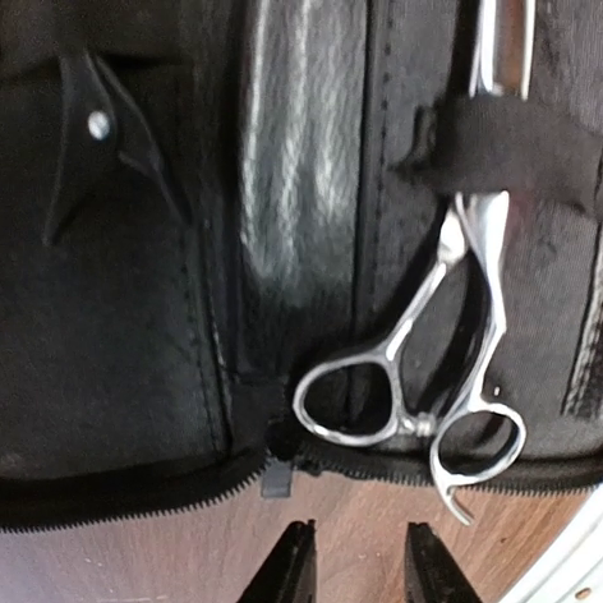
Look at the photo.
Splitting the image down the middle, would the left piece hold more or less of the strap at x=496, y=143 than the right piece?
Answer:
Less
Is the claim 'the strap at x=496, y=143 is not on the right side of the photo' correct?
Answer:
No
